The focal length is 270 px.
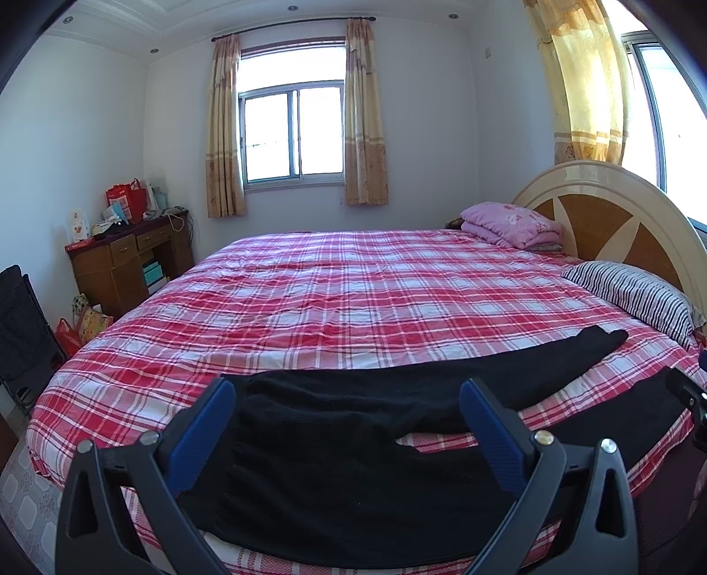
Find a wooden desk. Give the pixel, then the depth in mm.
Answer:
(128, 261), 1426 mm

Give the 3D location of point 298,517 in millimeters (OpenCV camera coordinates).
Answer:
(-47, 217, 207)

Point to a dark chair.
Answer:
[22, 332]

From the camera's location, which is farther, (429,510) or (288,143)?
(288,143)

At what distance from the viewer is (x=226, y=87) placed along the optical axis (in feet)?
5.526

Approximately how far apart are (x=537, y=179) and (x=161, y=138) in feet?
10.673

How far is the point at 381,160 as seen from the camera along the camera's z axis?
6.632 feet

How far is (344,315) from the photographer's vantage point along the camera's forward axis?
0.606m

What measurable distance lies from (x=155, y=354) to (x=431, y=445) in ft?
1.678

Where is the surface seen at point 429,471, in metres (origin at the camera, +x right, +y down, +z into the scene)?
(0.092, 0.185, 0.244)

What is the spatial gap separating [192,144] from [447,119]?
7.843ft

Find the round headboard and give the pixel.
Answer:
(619, 208)

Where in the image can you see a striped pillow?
(636, 297)

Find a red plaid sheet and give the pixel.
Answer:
[345,288]

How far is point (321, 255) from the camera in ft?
3.442

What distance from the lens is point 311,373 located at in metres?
0.418

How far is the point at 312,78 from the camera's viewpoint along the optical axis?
1.819 meters

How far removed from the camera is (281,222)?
7.599 ft

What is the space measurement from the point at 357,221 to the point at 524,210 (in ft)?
4.744

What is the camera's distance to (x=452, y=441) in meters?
0.288

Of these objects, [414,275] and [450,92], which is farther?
[450,92]

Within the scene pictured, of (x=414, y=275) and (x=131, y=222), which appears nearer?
(x=414, y=275)
